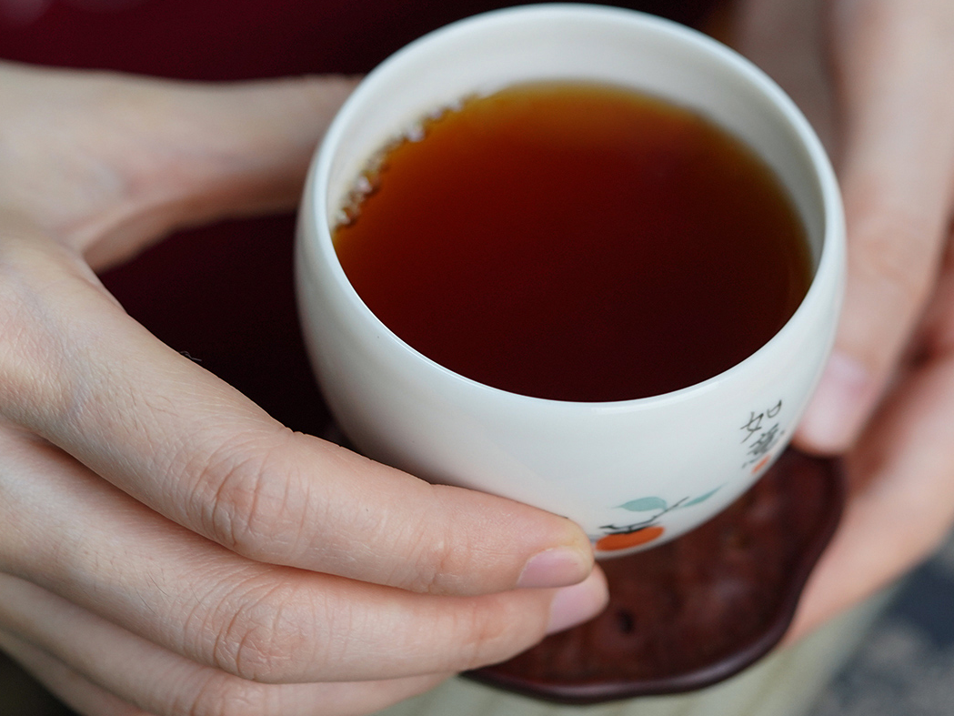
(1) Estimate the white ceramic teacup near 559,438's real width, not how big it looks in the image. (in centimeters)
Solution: 6.9
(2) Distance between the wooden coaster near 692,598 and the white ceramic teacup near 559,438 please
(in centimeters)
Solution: 5.0
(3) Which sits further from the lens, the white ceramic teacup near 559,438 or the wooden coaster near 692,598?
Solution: wooden coaster
